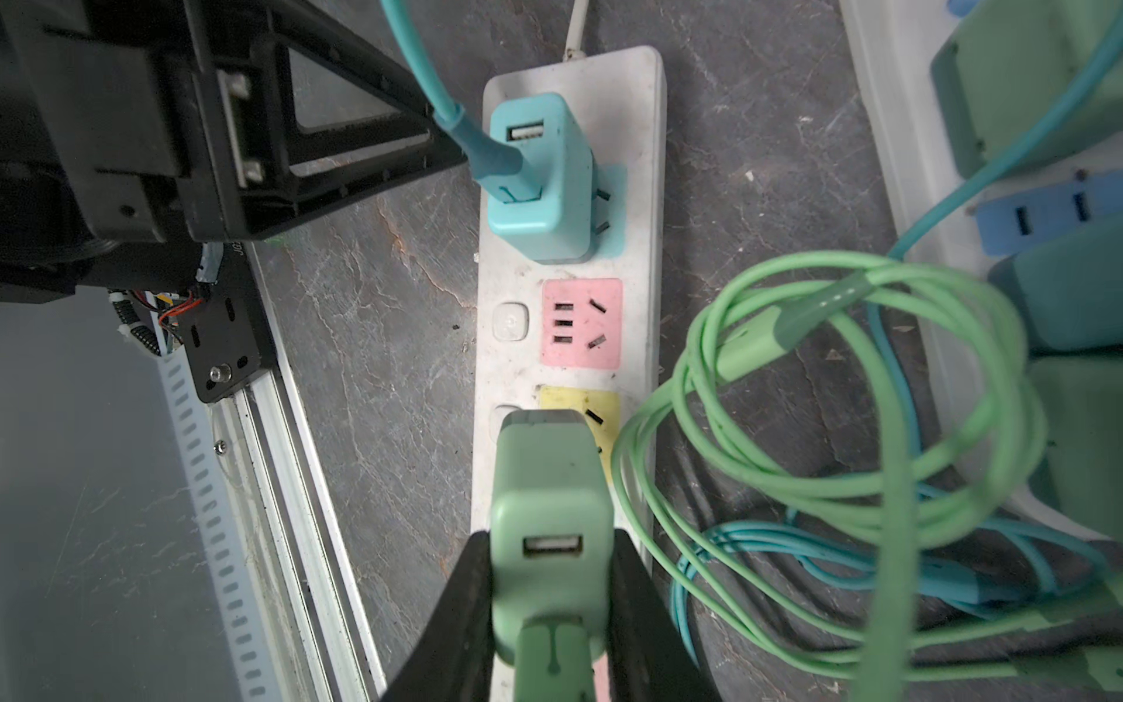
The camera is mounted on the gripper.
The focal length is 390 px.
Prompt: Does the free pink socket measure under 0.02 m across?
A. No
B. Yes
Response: A.

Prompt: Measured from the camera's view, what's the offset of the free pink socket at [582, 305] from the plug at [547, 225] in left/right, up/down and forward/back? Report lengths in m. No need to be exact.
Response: Right by 0.01 m / down by 0.02 m / forward by 0.04 m

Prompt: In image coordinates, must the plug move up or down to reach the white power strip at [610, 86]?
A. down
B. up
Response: B.

